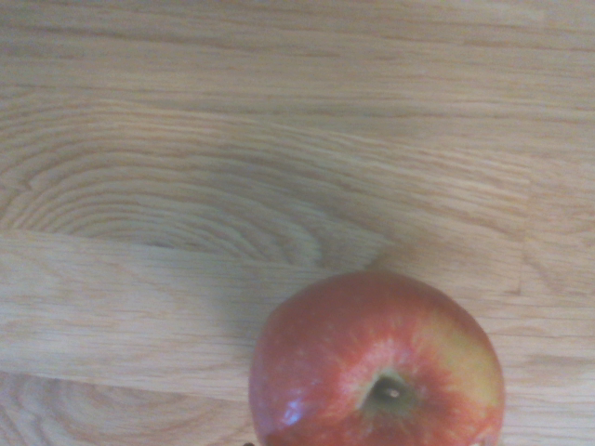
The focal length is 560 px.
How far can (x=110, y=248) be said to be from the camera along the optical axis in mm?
195

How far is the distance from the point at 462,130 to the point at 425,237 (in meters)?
0.037

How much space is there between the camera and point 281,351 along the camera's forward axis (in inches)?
5.87

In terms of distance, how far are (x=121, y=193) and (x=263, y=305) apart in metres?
0.062

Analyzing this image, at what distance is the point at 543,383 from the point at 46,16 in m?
0.205

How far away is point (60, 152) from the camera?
190 mm

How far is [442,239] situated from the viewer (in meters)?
0.189

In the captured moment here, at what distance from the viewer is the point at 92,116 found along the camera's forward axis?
0.188m

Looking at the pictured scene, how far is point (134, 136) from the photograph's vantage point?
0.619 feet

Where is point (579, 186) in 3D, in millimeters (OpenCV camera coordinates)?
(92, -10, 186)

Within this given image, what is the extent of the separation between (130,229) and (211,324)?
44mm

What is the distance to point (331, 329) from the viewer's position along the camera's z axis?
144 millimetres

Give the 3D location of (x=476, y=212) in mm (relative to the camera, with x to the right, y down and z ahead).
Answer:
(59, -2, 188)

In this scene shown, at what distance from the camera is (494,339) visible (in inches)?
7.58

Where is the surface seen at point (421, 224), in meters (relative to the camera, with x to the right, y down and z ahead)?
(0.041, 0.002, 0.189)

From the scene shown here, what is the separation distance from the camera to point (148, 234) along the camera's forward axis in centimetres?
19.4

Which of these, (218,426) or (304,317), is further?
(218,426)

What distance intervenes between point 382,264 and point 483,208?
38mm
